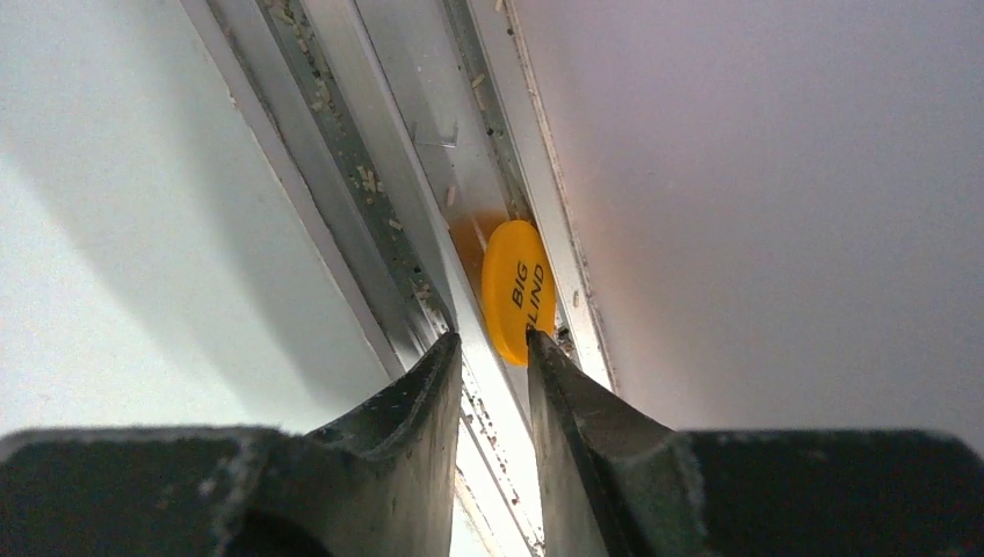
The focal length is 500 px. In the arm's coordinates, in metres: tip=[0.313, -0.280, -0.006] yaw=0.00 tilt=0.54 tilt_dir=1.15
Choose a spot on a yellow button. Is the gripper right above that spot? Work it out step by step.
Yellow button: pixel (518, 277)
Going straight down, the gripper lands at: (492, 333)
Gap right in the image ≈ 0.013 m
Gap up in the image ≈ 0.012 m
Image right, in the arm's axes = (cos(yaw), sin(yaw)) = (cos(0.00), sin(0.00)) = (1.000, 0.000)
Image up, in the arm's axes = (-sin(yaw), cos(yaw)) = (0.000, 1.000)
Move = gap right * image right + gap up * image up = 0.013 * (1.000, 0.000) + 0.012 * (0.000, 1.000) = (0.013, 0.012) m
Target = tip + move = (0.313, -0.280) + (0.013, 0.012) = (0.326, -0.268) m
Distance to move = sqrt(0.013^2 + 0.012^2) = 0.018 m
Lined up (within 0.02 m)? 0.018 < 0.02, so yes
